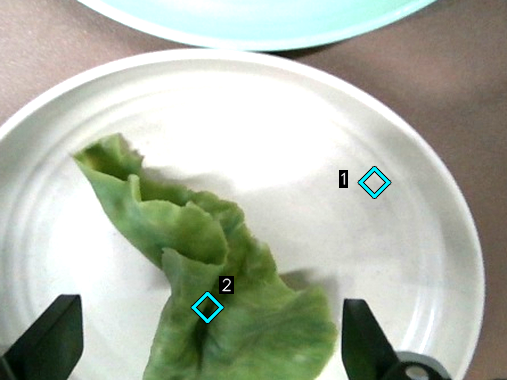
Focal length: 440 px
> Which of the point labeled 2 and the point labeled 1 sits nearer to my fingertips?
The point labeled 2 is nearest.
